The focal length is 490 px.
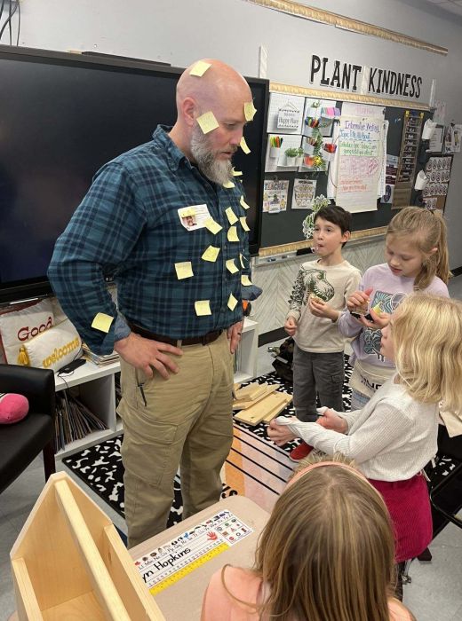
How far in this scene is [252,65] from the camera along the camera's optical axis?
3275mm

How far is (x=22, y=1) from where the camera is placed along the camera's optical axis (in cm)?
223

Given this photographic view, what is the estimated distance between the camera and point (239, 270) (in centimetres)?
166

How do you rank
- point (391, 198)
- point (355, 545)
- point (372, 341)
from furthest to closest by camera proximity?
point (391, 198)
point (372, 341)
point (355, 545)

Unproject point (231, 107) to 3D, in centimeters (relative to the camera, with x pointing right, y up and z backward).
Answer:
(0, 57, -139)

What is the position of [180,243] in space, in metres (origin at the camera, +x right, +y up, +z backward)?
(-0.14, 0.19, -1.42)

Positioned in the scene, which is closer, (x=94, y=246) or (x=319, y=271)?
(x=94, y=246)

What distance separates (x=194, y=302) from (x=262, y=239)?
2.32m

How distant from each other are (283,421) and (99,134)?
5.50ft

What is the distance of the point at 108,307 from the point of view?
1389 mm

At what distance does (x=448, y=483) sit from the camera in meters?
2.39

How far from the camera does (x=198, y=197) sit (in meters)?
1.46

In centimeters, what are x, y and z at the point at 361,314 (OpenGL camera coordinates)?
(53, -2, -200)

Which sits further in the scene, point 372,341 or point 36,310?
point 36,310

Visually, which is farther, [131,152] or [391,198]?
[391,198]

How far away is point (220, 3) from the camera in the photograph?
117 inches

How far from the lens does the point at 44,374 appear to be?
205 centimetres

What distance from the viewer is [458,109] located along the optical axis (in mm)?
5562

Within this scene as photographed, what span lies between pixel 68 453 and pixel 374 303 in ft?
5.62

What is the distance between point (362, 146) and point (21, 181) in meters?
3.02

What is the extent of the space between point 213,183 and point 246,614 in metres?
1.15

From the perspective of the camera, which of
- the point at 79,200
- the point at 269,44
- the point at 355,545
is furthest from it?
the point at 269,44

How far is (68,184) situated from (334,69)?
2.51 metres
